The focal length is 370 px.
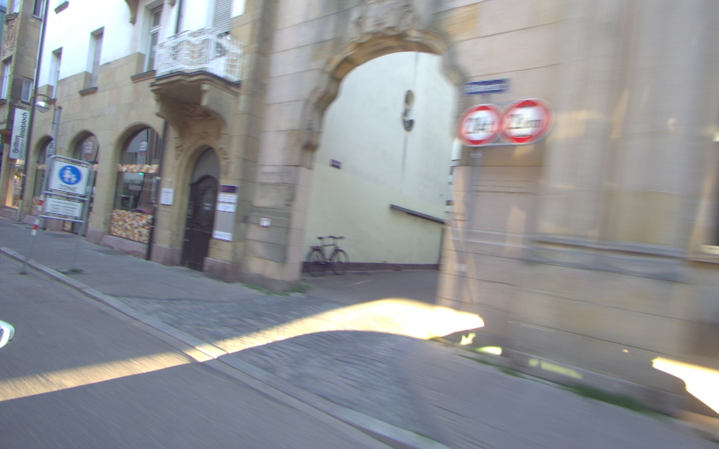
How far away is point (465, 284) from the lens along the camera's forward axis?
17.6 ft

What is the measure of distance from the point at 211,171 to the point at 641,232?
8926 mm

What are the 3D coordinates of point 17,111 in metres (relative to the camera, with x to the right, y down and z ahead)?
(-15.30, -5.27, 16.43)

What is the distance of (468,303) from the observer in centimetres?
534

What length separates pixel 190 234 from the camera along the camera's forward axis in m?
9.44

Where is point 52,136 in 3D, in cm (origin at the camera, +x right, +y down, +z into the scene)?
(-1253, -383, 1499)

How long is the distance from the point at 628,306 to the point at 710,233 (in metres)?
1.24

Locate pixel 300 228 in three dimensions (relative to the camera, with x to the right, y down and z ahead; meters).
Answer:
(-1.28, -0.13, 7.73)

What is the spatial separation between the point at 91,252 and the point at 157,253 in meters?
2.73

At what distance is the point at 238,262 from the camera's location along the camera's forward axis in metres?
8.14

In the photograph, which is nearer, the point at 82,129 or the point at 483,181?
the point at 483,181

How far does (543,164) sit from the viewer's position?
5.00m

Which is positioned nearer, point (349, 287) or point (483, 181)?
point (483, 181)

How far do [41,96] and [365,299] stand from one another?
706 inches

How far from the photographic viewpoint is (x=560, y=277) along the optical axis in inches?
168

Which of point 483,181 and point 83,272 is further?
point 83,272

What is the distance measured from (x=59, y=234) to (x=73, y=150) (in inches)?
122

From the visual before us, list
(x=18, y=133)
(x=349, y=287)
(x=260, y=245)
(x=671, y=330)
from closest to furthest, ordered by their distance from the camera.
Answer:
(x=671, y=330) < (x=260, y=245) < (x=349, y=287) < (x=18, y=133)

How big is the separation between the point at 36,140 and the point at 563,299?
21.0 metres

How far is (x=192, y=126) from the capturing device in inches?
365

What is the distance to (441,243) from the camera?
58.5 ft

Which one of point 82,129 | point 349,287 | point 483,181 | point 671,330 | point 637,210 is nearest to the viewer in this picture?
point 671,330

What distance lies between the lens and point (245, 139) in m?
8.01
